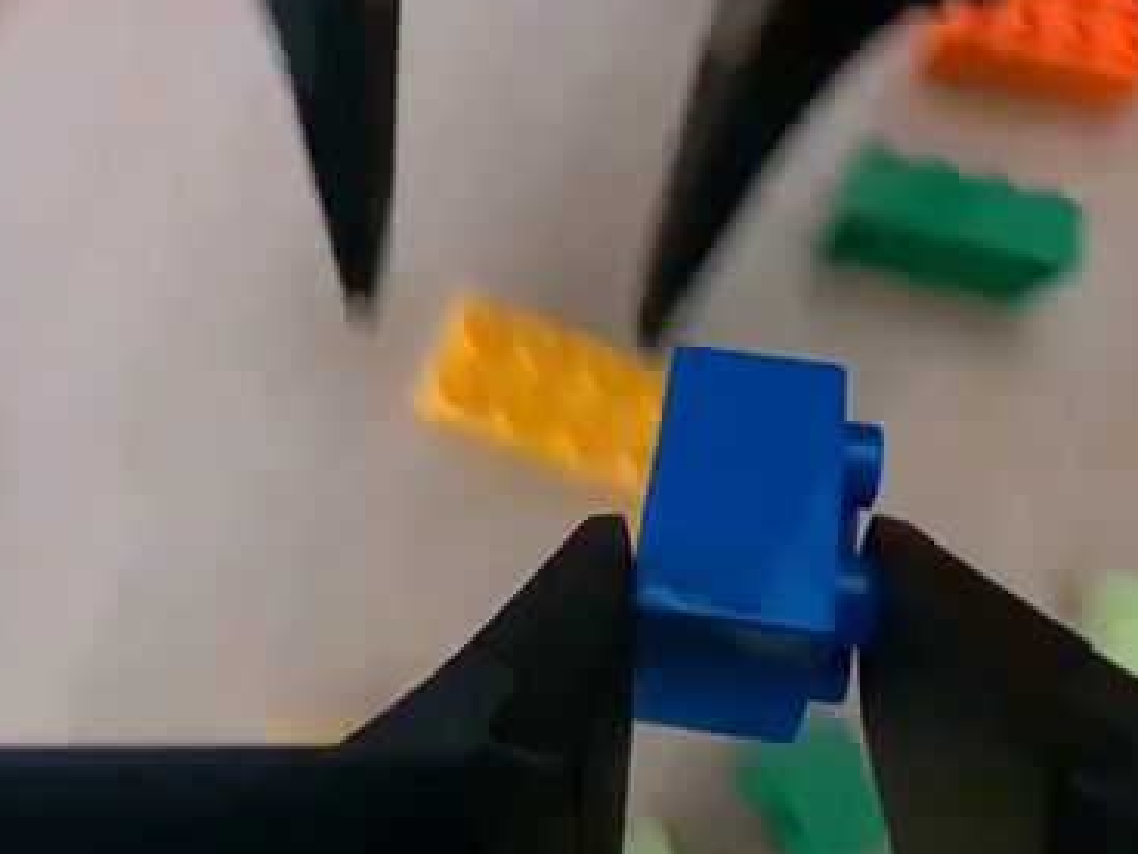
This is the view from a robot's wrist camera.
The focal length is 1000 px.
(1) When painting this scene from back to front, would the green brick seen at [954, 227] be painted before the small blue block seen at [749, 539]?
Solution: yes
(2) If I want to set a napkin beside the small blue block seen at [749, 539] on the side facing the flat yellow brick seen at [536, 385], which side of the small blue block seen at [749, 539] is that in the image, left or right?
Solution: left
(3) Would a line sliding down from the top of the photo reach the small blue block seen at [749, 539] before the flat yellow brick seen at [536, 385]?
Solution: no
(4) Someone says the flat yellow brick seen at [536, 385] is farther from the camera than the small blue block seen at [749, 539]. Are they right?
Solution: yes
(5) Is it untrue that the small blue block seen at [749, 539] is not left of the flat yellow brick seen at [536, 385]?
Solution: no
